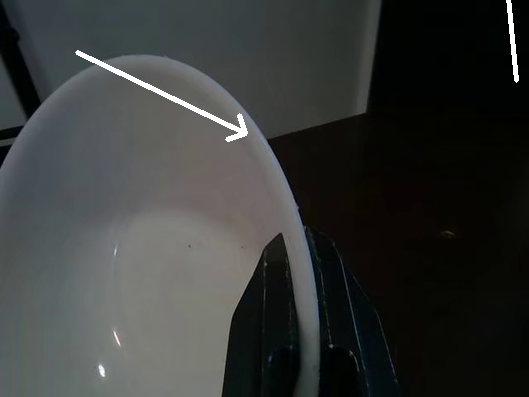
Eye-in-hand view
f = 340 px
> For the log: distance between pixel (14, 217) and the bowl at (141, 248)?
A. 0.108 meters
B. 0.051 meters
B
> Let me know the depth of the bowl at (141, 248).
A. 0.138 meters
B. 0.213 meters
A
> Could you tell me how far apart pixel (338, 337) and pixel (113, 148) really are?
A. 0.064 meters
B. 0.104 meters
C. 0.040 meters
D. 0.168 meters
B
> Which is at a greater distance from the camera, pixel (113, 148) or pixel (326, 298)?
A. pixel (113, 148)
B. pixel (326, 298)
A
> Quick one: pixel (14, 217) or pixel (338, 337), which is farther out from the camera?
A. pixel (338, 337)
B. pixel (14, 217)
B
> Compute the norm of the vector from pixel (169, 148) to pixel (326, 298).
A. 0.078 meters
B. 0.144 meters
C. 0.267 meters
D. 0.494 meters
A
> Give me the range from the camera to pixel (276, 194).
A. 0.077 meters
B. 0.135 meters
A
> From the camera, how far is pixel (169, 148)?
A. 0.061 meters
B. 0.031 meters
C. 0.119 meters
C
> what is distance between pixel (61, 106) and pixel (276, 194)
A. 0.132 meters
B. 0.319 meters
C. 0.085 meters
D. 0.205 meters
C
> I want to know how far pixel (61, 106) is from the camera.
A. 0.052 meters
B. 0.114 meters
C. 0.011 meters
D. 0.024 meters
B
